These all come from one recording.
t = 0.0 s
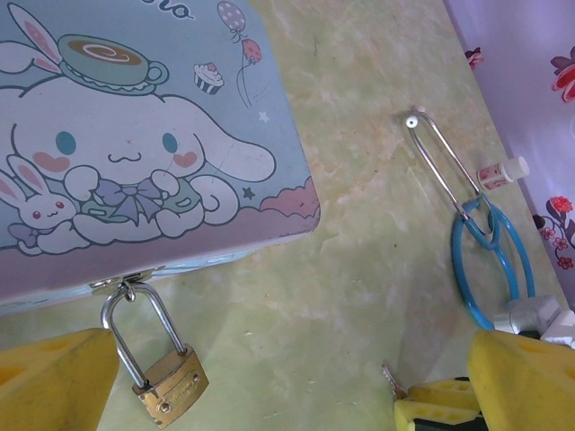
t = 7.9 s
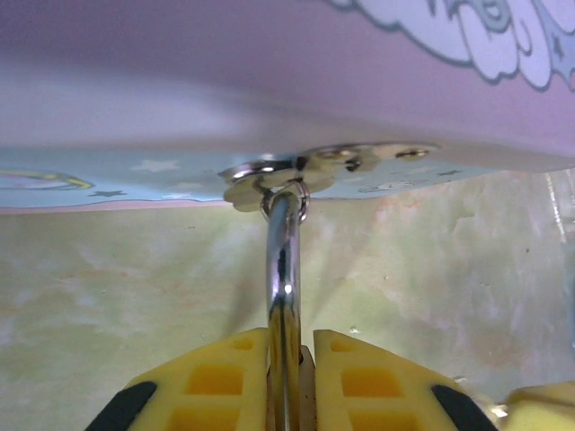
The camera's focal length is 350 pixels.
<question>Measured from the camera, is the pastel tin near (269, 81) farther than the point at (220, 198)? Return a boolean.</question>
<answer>false</answer>
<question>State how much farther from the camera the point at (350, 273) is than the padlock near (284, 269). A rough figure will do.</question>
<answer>approximately 6 cm</answer>
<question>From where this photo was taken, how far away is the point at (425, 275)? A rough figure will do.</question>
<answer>approximately 16 cm</answer>
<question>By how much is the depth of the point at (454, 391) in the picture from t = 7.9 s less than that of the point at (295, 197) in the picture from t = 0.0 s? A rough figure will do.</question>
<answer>10 cm</answer>
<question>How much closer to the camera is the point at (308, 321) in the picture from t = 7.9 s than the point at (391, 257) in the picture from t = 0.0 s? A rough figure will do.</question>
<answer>19 cm</answer>
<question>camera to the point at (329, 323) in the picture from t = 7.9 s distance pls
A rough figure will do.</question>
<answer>approximately 12 cm</answer>
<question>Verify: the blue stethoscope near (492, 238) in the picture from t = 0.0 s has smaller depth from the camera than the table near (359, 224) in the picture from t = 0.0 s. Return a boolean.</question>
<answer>false</answer>
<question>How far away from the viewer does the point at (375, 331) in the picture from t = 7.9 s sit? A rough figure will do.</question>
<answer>approximately 14 cm</answer>
